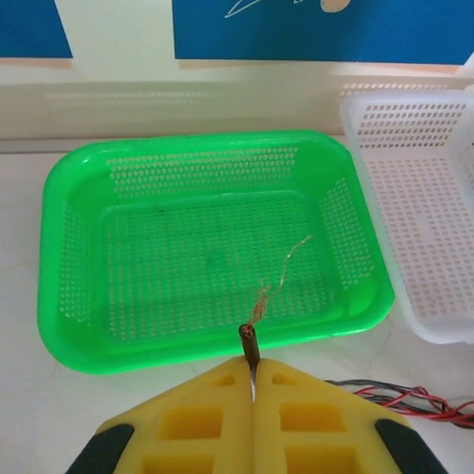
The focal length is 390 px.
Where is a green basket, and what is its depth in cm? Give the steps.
Pixel: (60, 247)
Endpoints: (38, 268), (369, 216)
Size in pixels = √((369 - 38)² + (268 - 216)²) = 335 px
Real size ≈ 36.6 cm
Distance = focal length · real size / size in pixels = 390 · 36.6 / 335 = 42.6 cm
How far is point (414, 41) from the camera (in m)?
0.515
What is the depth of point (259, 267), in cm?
51.8
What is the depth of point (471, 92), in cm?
57.5
